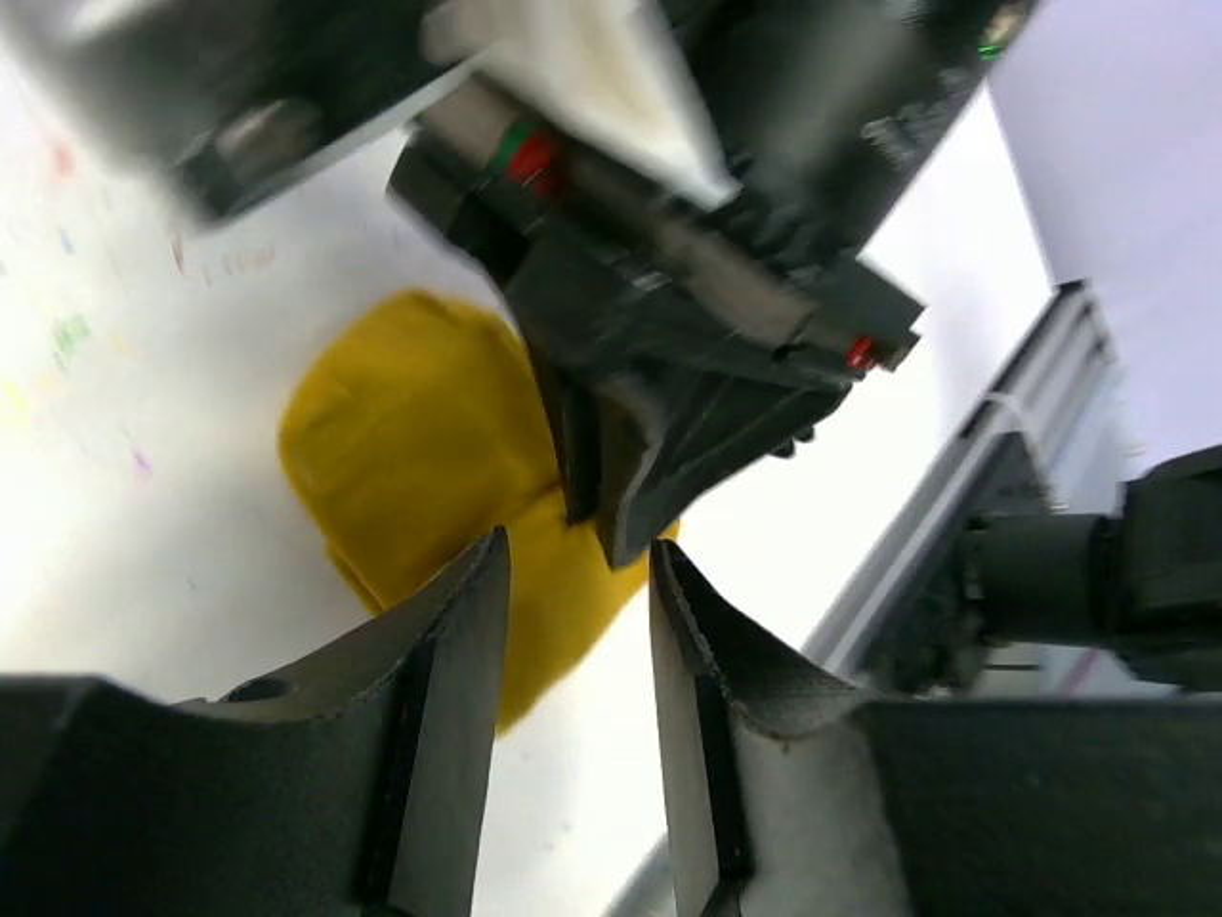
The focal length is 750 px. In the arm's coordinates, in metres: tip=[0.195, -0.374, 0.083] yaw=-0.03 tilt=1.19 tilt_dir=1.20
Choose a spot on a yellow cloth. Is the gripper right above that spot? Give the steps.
Yellow cloth: pixel (413, 430)
Going straight down, the gripper lands at: (418, 564)
Offset right in the image ≈ -0.009 m
Offset up in the image ≈ 0.034 m
Image right, in the arm's axes = (cos(yaw), sin(yaw)) = (cos(-0.03), sin(-0.03)) = (1.000, -0.030)
Image up, in the arm's axes = (-sin(yaw), cos(yaw)) = (0.030, 1.000)
Move = offset right × image right + offset up × image up = -0.009 × (1.000, -0.030) + 0.034 × (0.030, 1.000) = (-0.008, 0.034) m
Goal = tip + move = (0.195, -0.374) + (-0.008, 0.034) = (0.187, -0.340) m
Distance to move = √((-0.008)² + 0.034²) = 0.035 m
Lined up (within 0.02 m)? 0.035 ≥ 0.02, so no
